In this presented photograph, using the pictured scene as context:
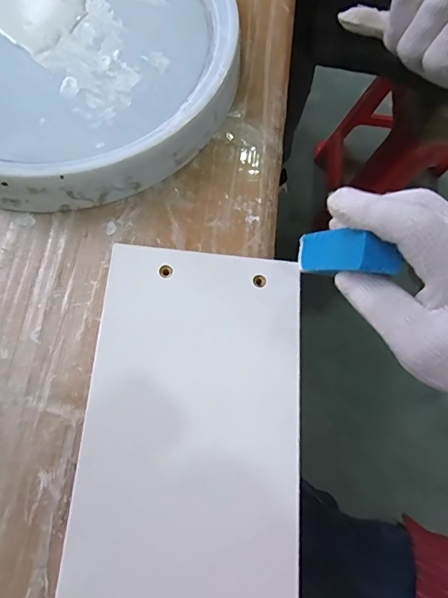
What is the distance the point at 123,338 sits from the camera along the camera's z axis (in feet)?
0.875

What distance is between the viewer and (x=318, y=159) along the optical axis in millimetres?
1322

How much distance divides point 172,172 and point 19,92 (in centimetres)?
13.1

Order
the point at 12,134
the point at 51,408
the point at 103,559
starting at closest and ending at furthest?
the point at 103,559
the point at 51,408
the point at 12,134

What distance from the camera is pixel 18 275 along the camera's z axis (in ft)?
0.933

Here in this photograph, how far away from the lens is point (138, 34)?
13.17 inches

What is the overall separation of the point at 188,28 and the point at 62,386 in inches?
11.84

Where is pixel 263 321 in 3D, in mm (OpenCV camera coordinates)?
(25, 15, 283)

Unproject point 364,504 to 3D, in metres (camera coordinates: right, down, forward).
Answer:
(0.317, 0.468, 1.029)

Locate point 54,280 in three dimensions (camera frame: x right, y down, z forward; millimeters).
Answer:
(-118, -13, 286)

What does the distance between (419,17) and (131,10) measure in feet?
0.725

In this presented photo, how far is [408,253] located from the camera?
23.1 centimetres

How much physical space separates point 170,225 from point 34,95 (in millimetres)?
144

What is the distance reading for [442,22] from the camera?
0.310m

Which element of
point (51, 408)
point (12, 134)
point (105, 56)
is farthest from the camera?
point (105, 56)

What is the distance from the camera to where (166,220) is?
1.016ft

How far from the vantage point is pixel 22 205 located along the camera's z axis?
291 millimetres

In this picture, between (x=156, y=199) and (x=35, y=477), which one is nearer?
(x=35, y=477)

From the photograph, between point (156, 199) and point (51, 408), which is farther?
point (156, 199)

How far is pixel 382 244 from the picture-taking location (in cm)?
23.5

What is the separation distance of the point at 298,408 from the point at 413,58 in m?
0.277

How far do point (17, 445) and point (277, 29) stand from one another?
394 mm
